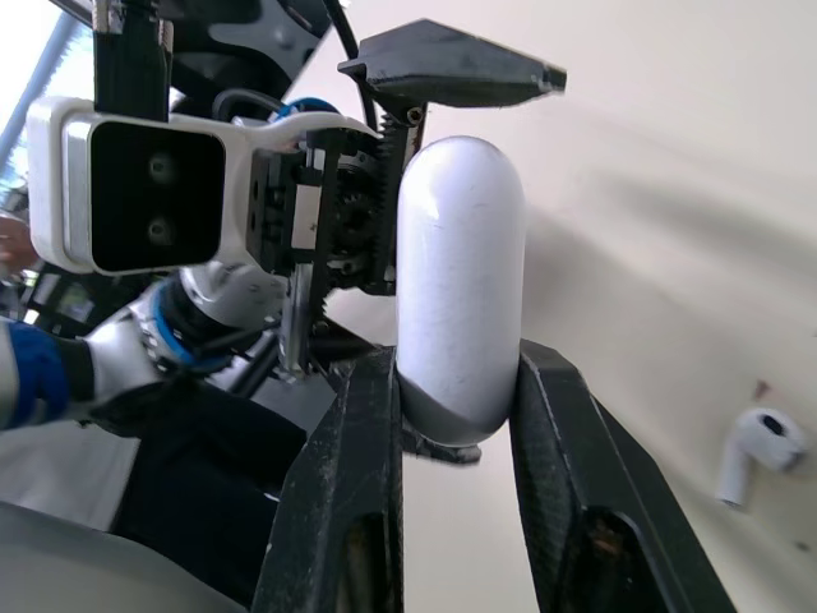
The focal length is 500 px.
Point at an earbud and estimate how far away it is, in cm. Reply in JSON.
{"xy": [764, 434], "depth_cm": 14.4}
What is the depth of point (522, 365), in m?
0.083
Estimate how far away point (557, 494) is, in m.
0.065
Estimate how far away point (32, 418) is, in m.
0.297
